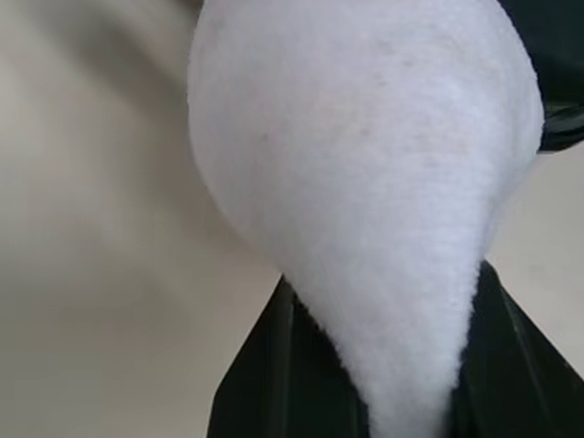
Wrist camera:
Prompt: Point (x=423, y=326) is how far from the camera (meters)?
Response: approx. 0.060 meters

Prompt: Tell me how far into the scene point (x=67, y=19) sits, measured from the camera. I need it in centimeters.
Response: approx. 14.9 centimeters

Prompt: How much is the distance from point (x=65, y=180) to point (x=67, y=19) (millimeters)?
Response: approx. 38 millimeters

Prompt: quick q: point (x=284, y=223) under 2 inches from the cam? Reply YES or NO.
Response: NO

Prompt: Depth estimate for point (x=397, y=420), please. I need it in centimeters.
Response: approx. 6.1 centimeters

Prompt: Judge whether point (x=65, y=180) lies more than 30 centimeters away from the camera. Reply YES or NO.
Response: NO

